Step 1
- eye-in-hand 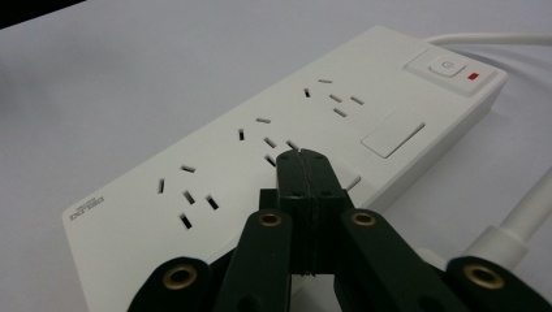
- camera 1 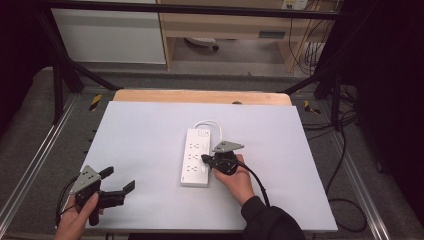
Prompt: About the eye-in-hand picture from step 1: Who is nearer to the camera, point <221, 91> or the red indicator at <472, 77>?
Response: the red indicator at <472, 77>

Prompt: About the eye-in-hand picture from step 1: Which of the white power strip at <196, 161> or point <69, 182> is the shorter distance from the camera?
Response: the white power strip at <196, 161>

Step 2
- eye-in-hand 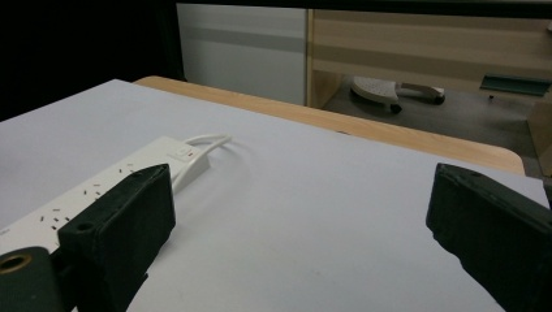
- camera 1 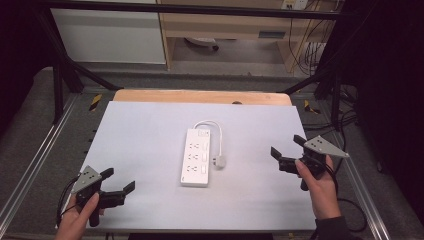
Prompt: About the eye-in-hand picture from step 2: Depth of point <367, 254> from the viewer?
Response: around 10.3 inches

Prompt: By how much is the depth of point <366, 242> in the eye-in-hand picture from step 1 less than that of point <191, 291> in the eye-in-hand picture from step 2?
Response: 7.0 inches

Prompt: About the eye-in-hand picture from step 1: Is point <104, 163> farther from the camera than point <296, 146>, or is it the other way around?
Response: point <104, 163>

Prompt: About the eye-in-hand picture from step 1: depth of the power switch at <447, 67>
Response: around 5.9 inches

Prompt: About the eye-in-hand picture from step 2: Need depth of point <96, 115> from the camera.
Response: around 20.4 inches

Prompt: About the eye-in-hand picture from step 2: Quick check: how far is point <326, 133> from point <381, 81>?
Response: around 64.1 inches

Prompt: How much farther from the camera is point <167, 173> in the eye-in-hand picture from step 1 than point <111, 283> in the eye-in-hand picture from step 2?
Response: 2.7 inches

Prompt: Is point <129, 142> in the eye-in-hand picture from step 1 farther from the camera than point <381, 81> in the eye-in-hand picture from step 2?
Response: no

